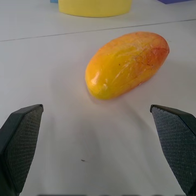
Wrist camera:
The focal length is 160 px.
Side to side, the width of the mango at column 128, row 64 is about 5.0 cm.
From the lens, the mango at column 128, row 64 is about 13.4 cm away.
